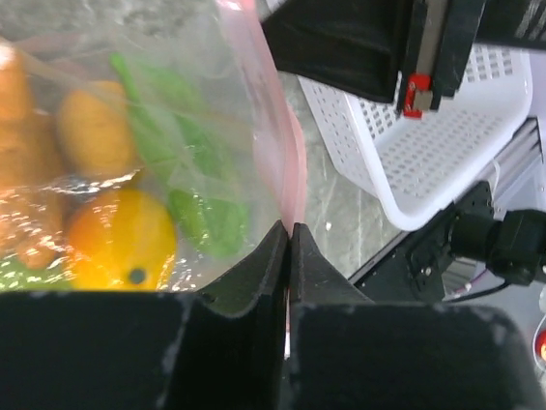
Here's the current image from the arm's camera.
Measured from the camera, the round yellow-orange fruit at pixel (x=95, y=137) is 25 cm away.
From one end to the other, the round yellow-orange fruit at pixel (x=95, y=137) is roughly 6 cm.
